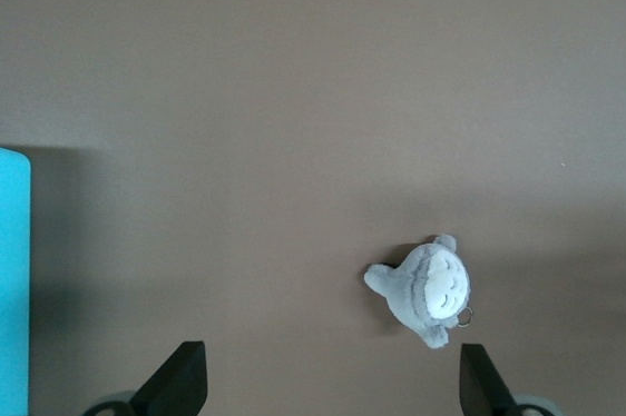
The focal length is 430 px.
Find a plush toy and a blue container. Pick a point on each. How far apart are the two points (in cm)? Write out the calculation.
Plush toy: at (423, 291), depth ≈ 40.8 cm
Blue container: at (12, 278), depth ≈ 34.5 cm
Difference in the image plane ≈ 34.1 cm
Depth difference = 40.8 - 34.5 = 6.3 cm
Total distance = √(difference in the image plane² + depth difference²) = √(34.1² + 6.3²) = 34.7 cm
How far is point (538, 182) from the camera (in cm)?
50.8
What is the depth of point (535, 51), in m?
0.496
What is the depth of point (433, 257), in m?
0.426
